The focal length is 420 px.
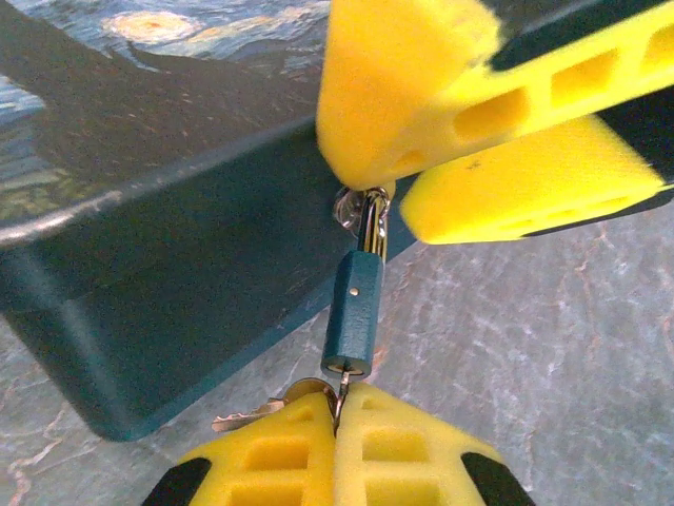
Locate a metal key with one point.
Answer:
[342, 385]

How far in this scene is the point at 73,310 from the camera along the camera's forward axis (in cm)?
7.3

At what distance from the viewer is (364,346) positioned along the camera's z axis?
8.5 centimetres

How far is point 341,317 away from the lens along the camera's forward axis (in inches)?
3.48

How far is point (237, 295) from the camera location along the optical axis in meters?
0.11

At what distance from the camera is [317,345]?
179mm

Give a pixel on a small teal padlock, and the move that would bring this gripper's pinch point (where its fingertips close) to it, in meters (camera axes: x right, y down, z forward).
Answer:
(353, 311), offset (0.003, -0.022, -0.005)

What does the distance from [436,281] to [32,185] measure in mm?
187

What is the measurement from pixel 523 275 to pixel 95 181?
234 millimetres

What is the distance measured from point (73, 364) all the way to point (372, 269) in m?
0.07

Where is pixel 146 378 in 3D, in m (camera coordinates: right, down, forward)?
(-0.048, 0.033, 0.108)

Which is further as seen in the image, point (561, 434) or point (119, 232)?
point (561, 434)

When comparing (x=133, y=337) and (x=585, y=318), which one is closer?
(x=133, y=337)

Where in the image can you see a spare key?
(248, 419)

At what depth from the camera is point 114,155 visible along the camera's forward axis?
0.07m

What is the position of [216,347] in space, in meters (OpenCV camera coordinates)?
(-0.036, 0.029, 0.129)

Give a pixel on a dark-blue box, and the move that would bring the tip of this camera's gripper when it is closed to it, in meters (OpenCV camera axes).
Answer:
[158, 263], offset (-0.034, -0.033, -0.014)

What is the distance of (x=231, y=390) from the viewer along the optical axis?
6.22 inches

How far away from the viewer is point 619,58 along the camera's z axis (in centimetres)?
5.0

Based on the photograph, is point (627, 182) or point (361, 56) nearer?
point (361, 56)
